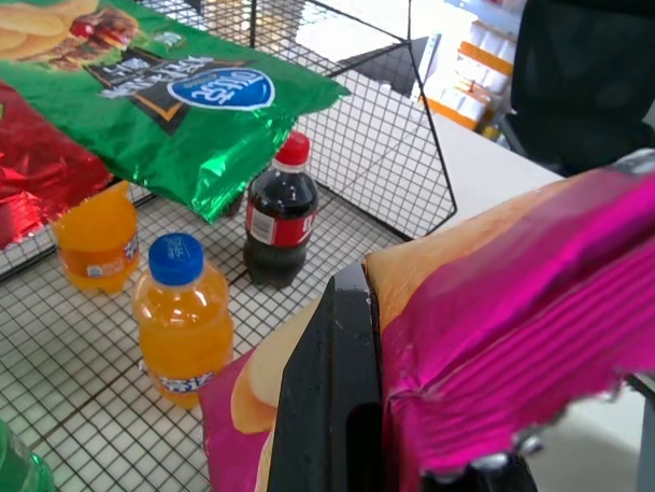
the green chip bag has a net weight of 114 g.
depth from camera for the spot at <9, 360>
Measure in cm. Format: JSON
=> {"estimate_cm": 31.9}
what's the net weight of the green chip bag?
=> the green chip bag has a net weight of 114 g.
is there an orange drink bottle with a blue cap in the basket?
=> yes, there's an orange drink bottle with a blue cap in there.
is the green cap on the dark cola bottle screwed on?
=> the cap on the cola bottle is actually red, not green, and it's on the bottle.
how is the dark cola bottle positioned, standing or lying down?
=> standing upright
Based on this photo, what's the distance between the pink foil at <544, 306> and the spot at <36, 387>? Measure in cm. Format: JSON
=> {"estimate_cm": 36.4}
